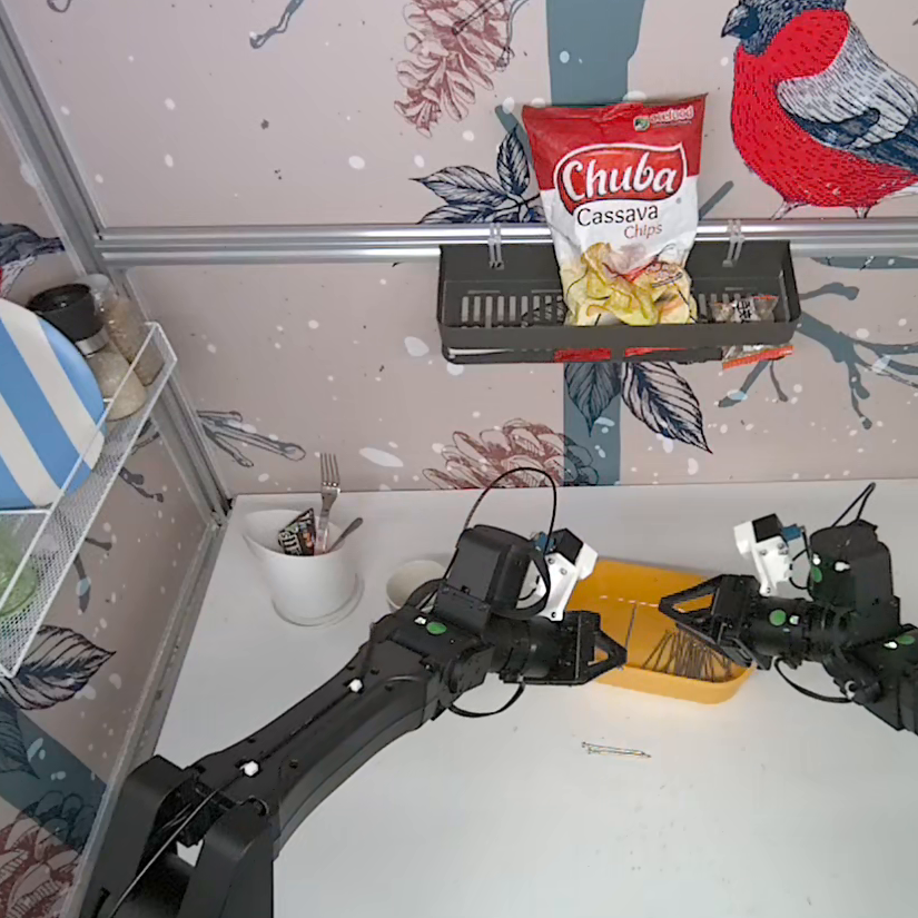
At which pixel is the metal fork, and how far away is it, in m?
(326, 465), 1.073 m
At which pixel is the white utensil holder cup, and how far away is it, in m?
(308, 585), 1.021 m
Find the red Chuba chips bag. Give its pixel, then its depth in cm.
(629, 257), 86.9 cm
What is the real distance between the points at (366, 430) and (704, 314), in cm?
53.6
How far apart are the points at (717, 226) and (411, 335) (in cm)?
42.1
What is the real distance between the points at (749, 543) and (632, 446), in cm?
45.1
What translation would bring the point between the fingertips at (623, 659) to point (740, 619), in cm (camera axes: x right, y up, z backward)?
10.2, 4.6, 7.5
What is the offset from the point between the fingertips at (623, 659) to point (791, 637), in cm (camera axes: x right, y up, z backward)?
14.9, 3.0, 7.6
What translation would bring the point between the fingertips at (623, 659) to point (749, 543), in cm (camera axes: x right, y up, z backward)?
12.7, 11.8, 0.4
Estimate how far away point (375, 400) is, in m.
1.15
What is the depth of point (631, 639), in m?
0.84
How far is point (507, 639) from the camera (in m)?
0.71
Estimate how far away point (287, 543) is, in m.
1.06
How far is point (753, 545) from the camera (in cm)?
81.5
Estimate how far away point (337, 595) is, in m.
1.06
